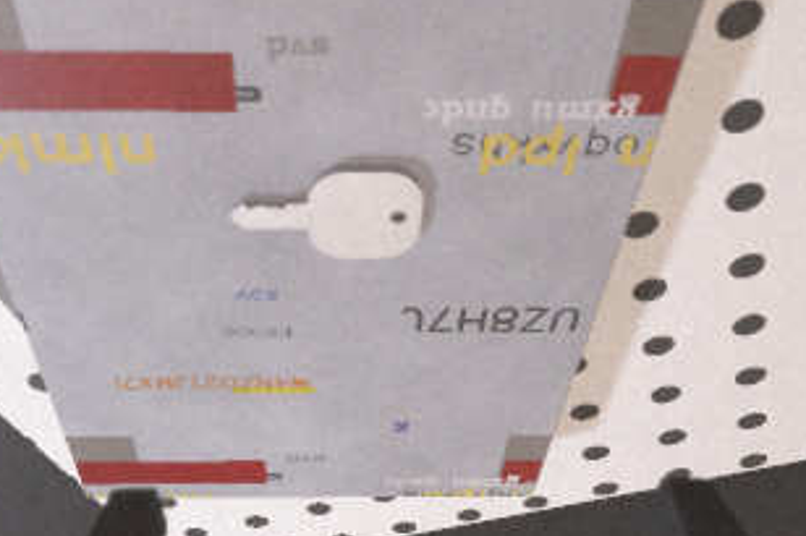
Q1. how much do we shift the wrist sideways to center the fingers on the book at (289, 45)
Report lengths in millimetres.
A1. 19mm to the left

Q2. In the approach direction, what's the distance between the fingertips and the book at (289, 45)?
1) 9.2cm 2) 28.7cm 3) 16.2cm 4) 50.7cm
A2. 1

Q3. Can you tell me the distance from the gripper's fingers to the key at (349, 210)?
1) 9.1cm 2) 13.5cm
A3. 1

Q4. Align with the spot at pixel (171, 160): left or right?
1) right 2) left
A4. 2

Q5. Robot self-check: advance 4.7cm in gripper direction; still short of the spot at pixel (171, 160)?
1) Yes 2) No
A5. 1

